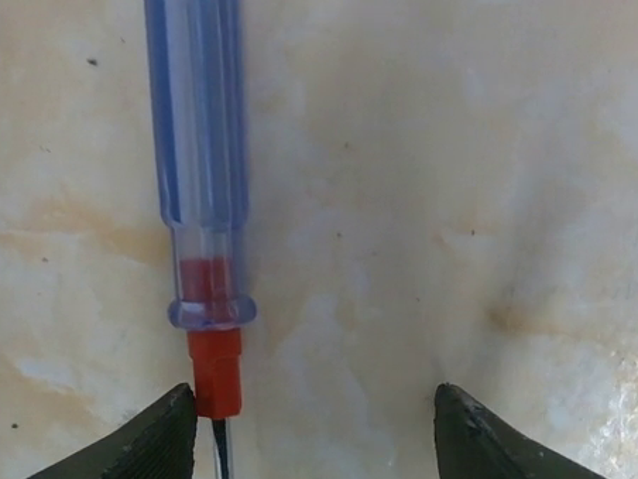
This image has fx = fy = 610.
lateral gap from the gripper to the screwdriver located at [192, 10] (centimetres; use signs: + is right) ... -2.6
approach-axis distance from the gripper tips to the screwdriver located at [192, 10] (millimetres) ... 52
